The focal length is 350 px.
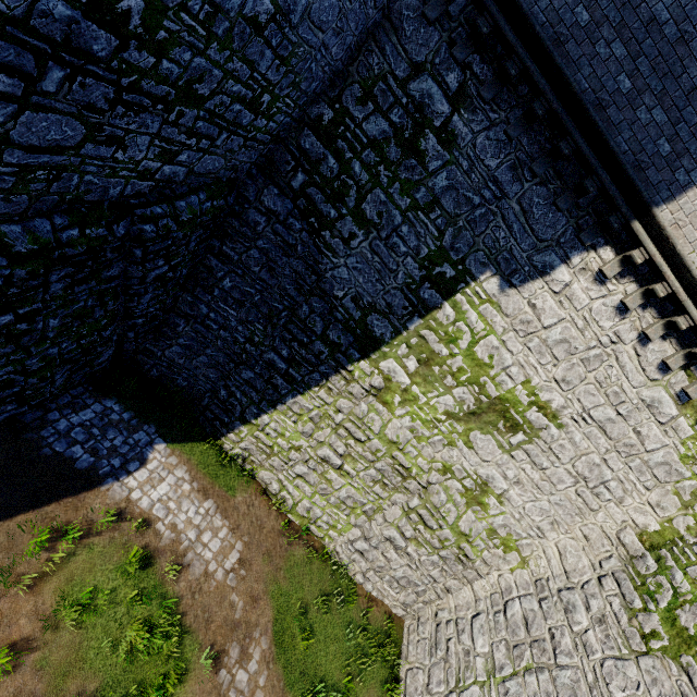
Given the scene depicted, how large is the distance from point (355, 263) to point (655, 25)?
24.2 ft

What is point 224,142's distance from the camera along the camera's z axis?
7297 millimetres

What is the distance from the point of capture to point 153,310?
9320mm

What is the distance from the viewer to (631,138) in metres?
7.15

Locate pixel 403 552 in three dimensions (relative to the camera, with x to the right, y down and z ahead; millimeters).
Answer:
(1966, 7301, 12461)

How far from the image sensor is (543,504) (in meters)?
11.3

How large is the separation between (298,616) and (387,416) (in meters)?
6.40

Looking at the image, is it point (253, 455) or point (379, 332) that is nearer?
point (379, 332)

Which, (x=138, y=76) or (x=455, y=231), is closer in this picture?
(x=138, y=76)

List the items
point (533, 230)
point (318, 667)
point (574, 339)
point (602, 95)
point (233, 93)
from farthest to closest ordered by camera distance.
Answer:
point (318, 667) → point (574, 339) → point (533, 230) → point (602, 95) → point (233, 93)

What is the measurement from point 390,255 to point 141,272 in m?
6.11

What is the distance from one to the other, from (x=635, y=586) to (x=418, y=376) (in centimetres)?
815

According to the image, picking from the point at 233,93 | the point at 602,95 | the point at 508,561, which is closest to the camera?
the point at 233,93

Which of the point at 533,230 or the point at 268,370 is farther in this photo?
the point at 268,370

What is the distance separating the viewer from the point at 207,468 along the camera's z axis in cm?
1079

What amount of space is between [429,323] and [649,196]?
17.8 feet

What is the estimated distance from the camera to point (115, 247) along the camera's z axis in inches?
267

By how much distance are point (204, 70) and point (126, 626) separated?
424 inches

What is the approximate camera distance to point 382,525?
12219mm

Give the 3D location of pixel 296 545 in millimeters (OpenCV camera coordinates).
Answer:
(-1731, 6579, 11664)

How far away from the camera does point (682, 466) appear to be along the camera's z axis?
987cm

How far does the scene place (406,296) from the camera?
9.82 meters

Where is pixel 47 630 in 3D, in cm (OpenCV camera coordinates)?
(-574, 537, 665)
